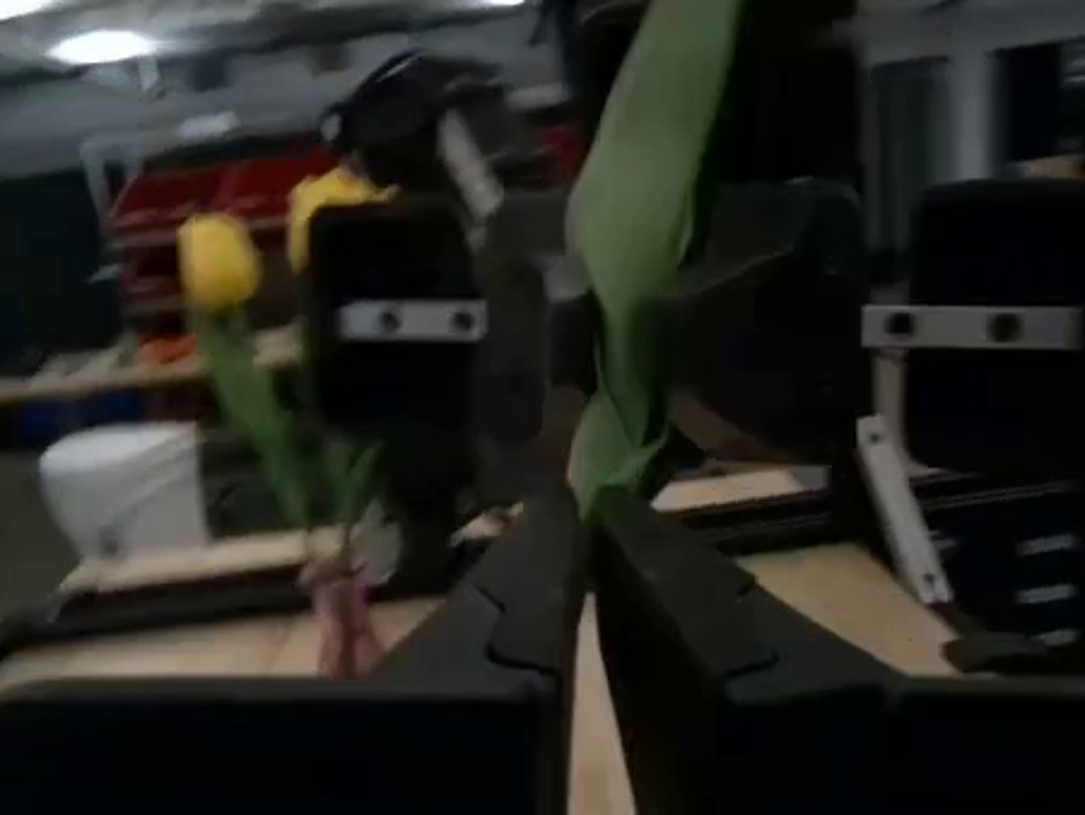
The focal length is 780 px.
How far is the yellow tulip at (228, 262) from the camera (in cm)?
38.0
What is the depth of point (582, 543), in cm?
8.6
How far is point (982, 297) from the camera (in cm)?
17.4
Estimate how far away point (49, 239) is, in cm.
386.3
